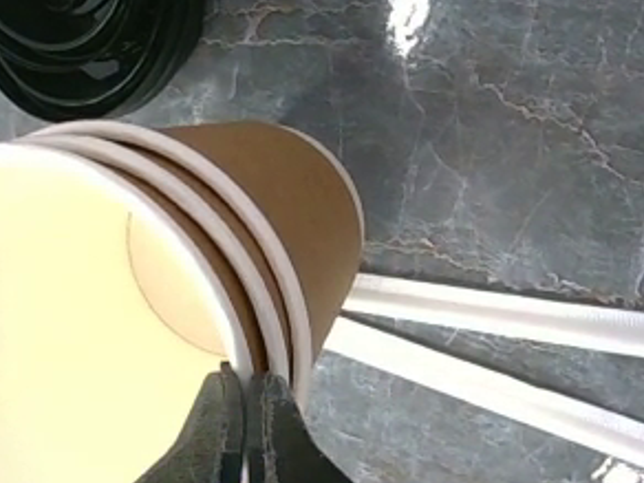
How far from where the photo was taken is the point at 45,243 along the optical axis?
0.619 ft

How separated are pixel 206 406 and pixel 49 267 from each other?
0.085 m

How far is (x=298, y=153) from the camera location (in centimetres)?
21.4

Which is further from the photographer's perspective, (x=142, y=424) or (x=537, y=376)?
(x=537, y=376)

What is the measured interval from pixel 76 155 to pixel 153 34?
0.387 feet

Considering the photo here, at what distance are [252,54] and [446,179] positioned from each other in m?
0.075

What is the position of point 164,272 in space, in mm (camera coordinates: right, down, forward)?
(-38, 8, 207)

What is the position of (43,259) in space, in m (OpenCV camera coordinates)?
(-0.063, 0.004, 0.191)

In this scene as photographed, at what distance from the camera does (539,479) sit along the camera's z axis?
269 mm

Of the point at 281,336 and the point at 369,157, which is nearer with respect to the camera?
the point at 281,336

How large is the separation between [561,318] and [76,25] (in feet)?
0.557

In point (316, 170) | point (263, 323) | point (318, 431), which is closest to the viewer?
point (263, 323)

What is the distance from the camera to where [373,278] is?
0.907 feet

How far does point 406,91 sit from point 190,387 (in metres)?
0.110

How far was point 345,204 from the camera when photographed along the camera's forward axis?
21.7 cm

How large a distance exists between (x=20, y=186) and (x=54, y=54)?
10.9 centimetres

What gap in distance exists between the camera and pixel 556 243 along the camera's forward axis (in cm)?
24.9

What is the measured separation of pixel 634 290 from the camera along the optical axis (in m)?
0.242

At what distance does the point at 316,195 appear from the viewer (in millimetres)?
197

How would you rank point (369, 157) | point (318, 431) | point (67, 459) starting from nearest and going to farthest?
point (67, 459) → point (369, 157) → point (318, 431)

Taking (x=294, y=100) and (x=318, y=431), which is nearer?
(x=294, y=100)

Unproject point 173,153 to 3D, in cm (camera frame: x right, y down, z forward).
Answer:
(-2.8, -1.6, 16.0)

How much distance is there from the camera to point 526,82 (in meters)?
0.242
